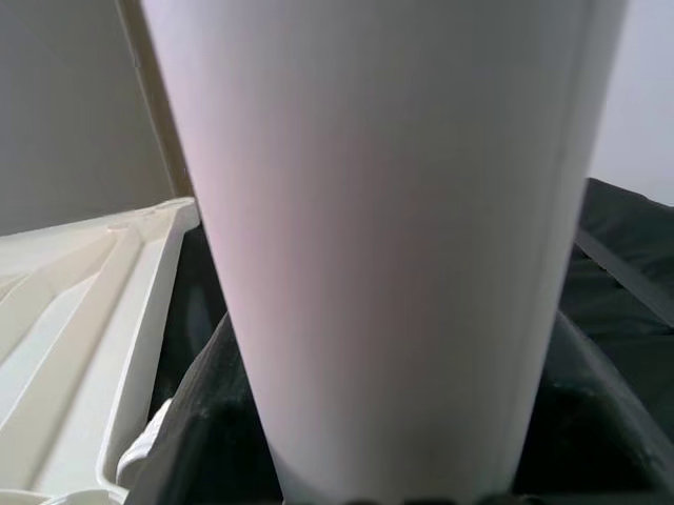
In camera coordinates, the tube near (399, 233) has a depth of 44 millimetres.
A straight line from the surface at (444, 236) to the tube near (399, 233) would be 5 millimetres long.
In the depth comparison of the surface at (31, 424) and the surface at (50, 473), the closer one is the surface at (50, 473).
The camera sees the surface at (334, 197) at a depth of 42 millimetres.
The distance between the lens and the surface at (23, 444) is 229 millimetres.
The surface at (332, 218) sits 43 millimetres from the camera.
The distance from the camera to the surface at (444, 236) is 45 millimetres.
The z-distance from the camera to the surface at (286, 180) is 43 millimetres.
